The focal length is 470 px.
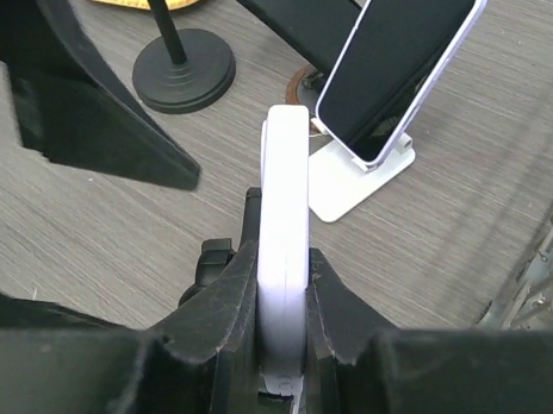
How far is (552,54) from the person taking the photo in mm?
463

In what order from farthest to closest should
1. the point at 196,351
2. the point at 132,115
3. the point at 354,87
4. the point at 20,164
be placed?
the point at 20,164 → the point at 354,87 → the point at 132,115 → the point at 196,351

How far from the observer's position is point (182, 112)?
48.3 cm

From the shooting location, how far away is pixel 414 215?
0.402 meters

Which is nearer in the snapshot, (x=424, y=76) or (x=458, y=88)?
(x=424, y=76)

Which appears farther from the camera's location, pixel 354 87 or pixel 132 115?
pixel 354 87

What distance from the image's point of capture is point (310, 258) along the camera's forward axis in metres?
0.125

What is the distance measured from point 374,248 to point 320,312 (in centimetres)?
31.5

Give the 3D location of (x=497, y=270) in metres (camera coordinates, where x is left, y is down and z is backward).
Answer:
(-0.179, 0.052, -0.372)

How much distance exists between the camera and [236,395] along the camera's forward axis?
0.079 meters

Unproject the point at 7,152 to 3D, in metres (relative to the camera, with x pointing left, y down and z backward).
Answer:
(0.279, -0.056, -0.489)

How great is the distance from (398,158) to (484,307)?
0.146 meters

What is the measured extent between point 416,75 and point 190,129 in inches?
9.58

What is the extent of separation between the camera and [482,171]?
413 mm

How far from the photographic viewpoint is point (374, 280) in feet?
1.252

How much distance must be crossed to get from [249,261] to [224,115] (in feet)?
1.228

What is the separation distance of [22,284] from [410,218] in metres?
0.347

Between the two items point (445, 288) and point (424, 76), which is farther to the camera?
point (445, 288)

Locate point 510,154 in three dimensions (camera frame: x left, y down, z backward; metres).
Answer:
(-0.214, -0.048, -0.418)

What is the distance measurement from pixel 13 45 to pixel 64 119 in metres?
0.034

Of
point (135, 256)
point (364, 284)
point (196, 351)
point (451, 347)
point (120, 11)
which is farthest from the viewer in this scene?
point (120, 11)

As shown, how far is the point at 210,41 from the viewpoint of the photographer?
19.94 inches

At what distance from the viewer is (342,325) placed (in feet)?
0.266
